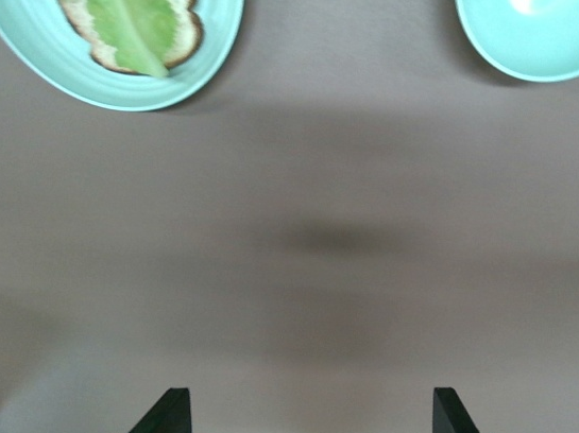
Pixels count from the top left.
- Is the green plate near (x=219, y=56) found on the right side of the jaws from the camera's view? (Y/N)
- N
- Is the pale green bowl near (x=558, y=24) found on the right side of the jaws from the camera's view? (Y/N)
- Y
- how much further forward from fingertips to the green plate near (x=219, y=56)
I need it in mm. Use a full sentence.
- Along where the gripper points, the separation between its tips and the green plate near (x=219, y=56) is 168 millimetres.
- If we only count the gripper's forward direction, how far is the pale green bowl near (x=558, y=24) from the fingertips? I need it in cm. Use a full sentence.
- Counting only the direction the gripper points, the pale green bowl near (x=558, y=24) is ahead of the jaw tips by 16.2 centimetres.
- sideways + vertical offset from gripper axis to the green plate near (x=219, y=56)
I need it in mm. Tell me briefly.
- You'd move 82 millimetres left and 190 millimetres up.
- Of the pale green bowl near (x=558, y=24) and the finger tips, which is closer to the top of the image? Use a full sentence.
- The pale green bowl near (x=558, y=24) is nearer the top of the image than the finger tips.
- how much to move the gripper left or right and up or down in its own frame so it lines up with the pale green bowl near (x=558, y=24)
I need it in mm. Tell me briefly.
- Move 175 millimetres right and 212 millimetres up.
